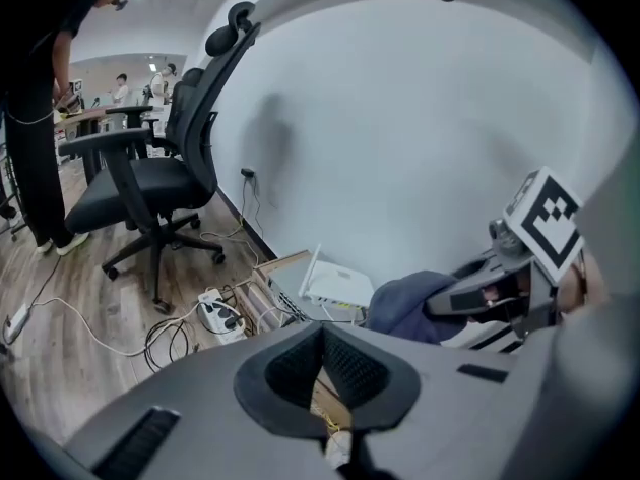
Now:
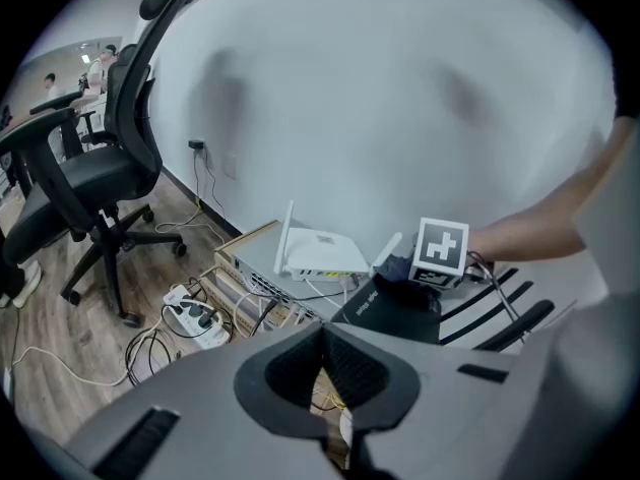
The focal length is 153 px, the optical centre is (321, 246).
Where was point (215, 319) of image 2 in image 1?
[239, 324]
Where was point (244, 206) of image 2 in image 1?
[281, 233]
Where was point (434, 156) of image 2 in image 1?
[448, 210]
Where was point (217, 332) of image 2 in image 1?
[239, 334]
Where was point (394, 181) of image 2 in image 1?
[411, 230]
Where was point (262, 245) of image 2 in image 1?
[292, 271]
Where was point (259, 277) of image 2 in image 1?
[285, 296]
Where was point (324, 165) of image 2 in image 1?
[353, 210]
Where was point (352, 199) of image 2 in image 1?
[373, 242]
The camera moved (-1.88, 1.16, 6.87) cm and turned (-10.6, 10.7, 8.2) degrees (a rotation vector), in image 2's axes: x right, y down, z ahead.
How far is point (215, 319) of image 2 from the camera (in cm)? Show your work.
Same point in image 1: (239, 324)
Lens distortion: too large to triangulate
Depth: about 35.0 cm
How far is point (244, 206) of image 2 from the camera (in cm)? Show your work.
Same point in image 1: (281, 233)
Lens distortion: too large to triangulate
Depth: about 60.2 cm
